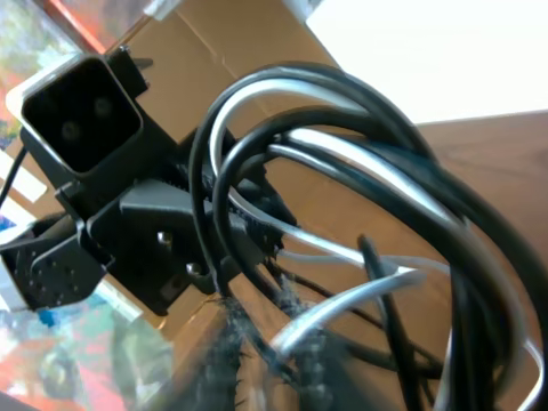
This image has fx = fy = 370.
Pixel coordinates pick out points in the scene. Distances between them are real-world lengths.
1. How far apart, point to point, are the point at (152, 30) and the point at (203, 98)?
7.7 in
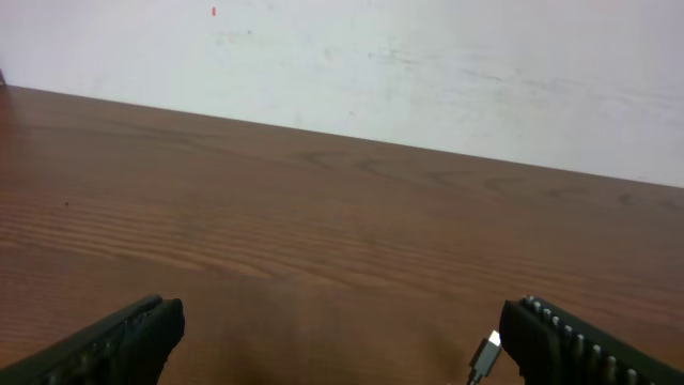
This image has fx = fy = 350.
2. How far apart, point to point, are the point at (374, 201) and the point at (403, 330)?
7.7 in
